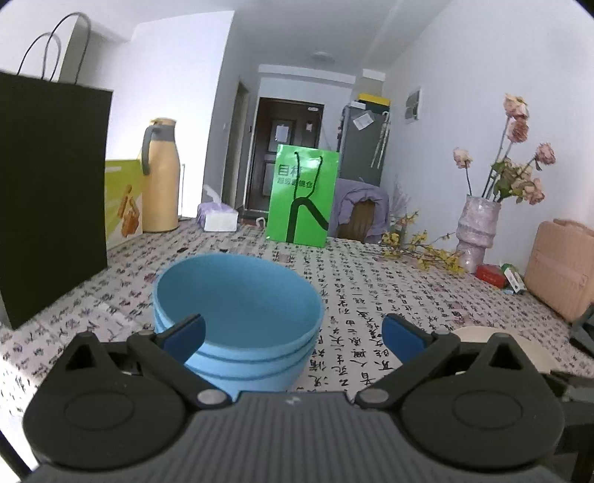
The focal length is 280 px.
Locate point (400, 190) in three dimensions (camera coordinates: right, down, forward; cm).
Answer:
(108.4, -58.5, 266.2)

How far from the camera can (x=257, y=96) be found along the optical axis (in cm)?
469.4

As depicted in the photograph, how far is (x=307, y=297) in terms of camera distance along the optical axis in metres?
0.288

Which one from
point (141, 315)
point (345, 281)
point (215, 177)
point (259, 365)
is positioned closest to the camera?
point (259, 365)

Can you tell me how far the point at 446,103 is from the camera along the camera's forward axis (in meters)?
1.697

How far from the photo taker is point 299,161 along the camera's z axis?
773 millimetres

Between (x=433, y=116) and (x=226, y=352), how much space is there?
95.63 inches

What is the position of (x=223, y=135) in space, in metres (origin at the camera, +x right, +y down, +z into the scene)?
(-0.943, -1.493, 3.410)

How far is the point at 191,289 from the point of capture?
292mm

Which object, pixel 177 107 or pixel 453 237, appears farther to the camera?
pixel 177 107

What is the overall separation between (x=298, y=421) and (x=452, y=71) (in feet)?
7.723

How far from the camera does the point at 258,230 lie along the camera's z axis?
916 millimetres

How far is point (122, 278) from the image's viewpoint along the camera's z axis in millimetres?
445

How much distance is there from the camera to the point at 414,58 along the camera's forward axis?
2.290 meters

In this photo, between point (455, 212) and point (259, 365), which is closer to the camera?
point (259, 365)

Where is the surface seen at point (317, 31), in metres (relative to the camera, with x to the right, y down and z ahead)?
(0.297, -2.780, 2.770)

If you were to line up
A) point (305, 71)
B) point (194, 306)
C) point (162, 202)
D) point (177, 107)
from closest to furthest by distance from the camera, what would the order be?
point (194, 306)
point (162, 202)
point (177, 107)
point (305, 71)

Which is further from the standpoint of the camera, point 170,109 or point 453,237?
point 170,109

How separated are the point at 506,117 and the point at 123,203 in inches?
66.42

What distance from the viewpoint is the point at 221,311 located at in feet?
1.045

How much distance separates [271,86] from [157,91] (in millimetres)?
2680

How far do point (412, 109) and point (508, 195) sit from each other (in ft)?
6.876

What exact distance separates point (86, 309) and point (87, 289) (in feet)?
0.218
